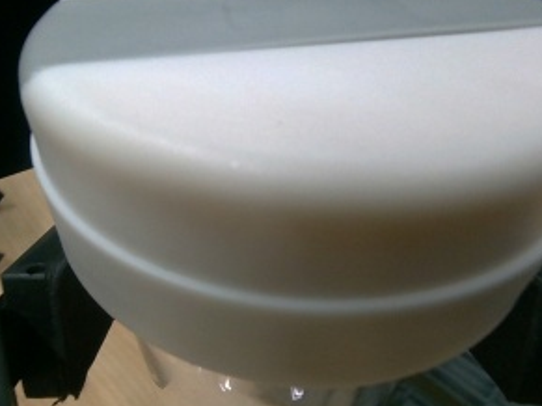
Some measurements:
**Question:** Length of the straight line joining the point at (94,377) and the point at (67,326), in m? Roughly is fine. Return JSON.
**Answer:** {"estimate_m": 0.20}

**Question:** I'd like the distance from the camera to the point at (30,297). (Unit: m) Roughly is fine. Return JSON.
**Answer:** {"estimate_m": 0.06}

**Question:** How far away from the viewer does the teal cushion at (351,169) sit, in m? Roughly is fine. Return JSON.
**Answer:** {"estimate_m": null}

